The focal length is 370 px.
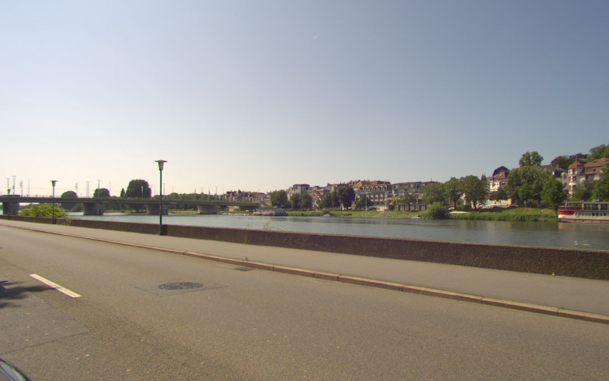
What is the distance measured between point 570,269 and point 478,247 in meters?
1.86

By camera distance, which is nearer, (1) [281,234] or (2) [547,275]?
(2) [547,275]

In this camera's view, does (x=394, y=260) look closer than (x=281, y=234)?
Yes

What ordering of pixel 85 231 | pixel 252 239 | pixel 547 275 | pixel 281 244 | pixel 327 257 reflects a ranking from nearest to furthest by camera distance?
pixel 547 275 < pixel 327 257 < pixel 281 244 < pixel 252 239 < pixel 85 231

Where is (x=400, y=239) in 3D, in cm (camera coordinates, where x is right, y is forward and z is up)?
(274, 1041, -135)

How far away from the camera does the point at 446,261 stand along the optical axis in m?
9.37

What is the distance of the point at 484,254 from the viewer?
8.70 metres

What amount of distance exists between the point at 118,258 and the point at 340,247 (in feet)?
22.9

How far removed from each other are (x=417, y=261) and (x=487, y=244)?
1870mm

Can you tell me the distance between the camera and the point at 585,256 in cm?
738

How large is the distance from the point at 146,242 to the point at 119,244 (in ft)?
3.66

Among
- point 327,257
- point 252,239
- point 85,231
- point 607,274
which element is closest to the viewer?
point 607,274

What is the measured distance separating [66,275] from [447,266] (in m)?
8.90

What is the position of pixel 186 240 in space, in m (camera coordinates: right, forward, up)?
(-5.61, 17.66, -2.34)

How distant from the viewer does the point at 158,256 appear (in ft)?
41.4

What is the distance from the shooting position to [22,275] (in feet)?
27.3

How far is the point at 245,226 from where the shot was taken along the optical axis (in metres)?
16.7

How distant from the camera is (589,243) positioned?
840cm

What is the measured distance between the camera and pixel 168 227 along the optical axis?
770 inches

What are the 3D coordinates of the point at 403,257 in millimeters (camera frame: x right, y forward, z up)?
(2777, 10138, -1818)

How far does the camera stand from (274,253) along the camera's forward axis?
1211 cm

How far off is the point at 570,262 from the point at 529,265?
0.78m

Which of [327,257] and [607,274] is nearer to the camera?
[607,274]
